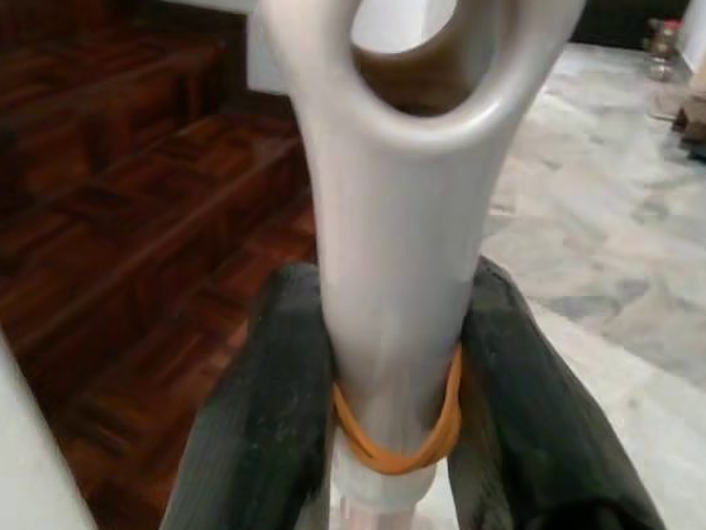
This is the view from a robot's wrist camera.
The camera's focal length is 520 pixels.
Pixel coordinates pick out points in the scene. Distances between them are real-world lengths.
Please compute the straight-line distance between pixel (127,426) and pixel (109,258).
26.0 centimeters
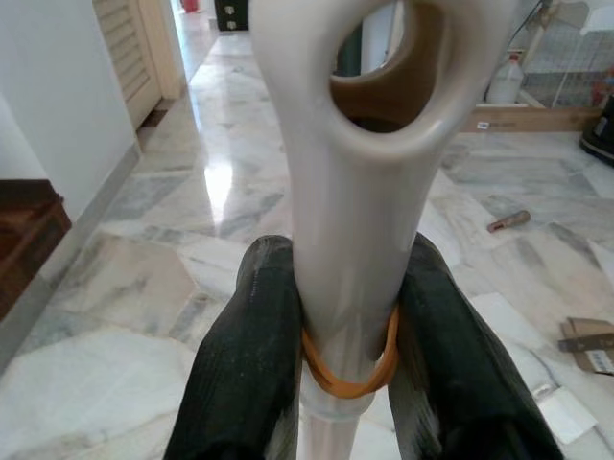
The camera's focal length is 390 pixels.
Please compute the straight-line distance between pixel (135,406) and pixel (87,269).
50.9 centimeters
